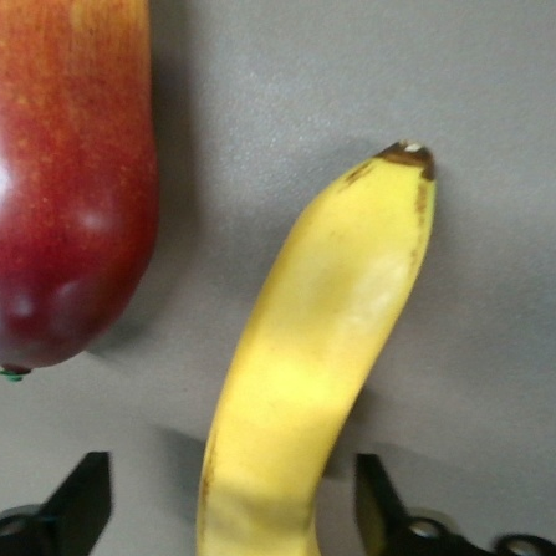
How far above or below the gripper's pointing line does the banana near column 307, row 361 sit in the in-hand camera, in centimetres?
Up 5.2 centimeters

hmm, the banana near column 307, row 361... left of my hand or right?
Right

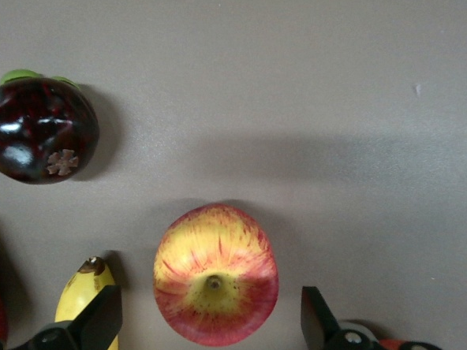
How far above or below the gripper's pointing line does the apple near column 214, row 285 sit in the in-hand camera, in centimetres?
Up 1.3 centimeters

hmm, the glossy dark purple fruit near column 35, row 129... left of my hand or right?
Left

